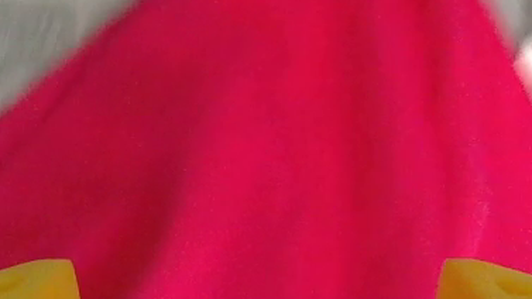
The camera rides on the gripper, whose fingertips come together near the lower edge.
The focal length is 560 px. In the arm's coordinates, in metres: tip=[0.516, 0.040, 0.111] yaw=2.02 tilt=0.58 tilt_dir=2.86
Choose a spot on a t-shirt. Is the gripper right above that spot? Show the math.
T-shirt: at (285, 165)
Going straight down, the gripper lands at: (145, 188)
Gap right in the image ~ 0.049 m
Gap up in the image ~ 0.004 m
Image right, in the arm's axes = (cos(yaw), sin(yaw)) = (cos(2.02), sin(2.02)) = (-0.434, 0.901)
Image up, in the arm's axes = (-sin(yaw), cos(yaw)) = (-0.901, -0.434)
Move = gap right * image right + gap up * image up = 0.049 * (-0.434, 0.901) + 0.004 * (-0.901, -0.434) = (-0.025, 0.042) m
Goal = tip + move = (0.516, 0.040) + (-0.025, 0.042) = (0.491, 0.082) m
Distance to move = sqrt((-0.025)**2 + 0.042**2) = 0.049 m
Lined up (within 0.02 m)? 0.049 >= 0.02, so no
